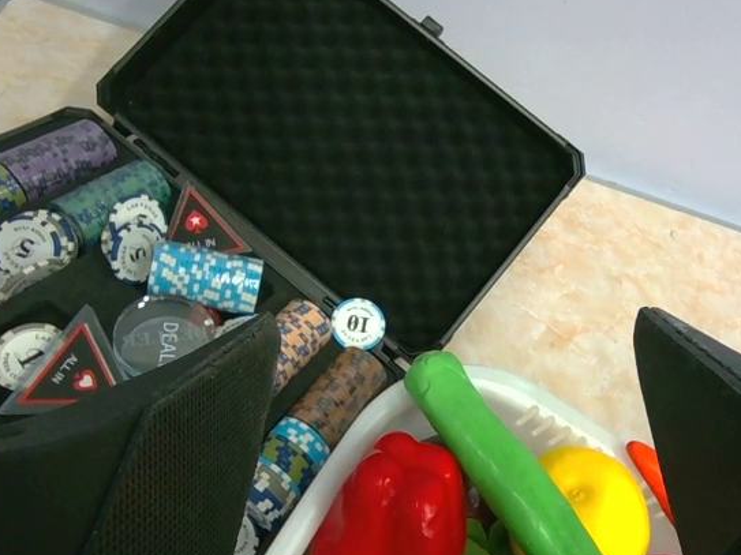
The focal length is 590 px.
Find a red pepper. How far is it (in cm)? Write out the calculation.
Position in the image: (392, 531)
Endpoints: (335, 502), (464, 502)
Apparent size = 464 − 335 = 129 px
True size ≈ 5.9 cm
Distance = focal length × true size / apparent size = 590 × 5.9 / 129 = 27.0 cm
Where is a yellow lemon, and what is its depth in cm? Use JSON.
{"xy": [597, 483], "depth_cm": 30.4}
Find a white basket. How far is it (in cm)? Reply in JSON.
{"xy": [549, 426], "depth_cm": 35.0}
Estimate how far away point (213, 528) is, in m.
0.107
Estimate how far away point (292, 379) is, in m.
0.392
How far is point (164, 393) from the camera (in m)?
0.091
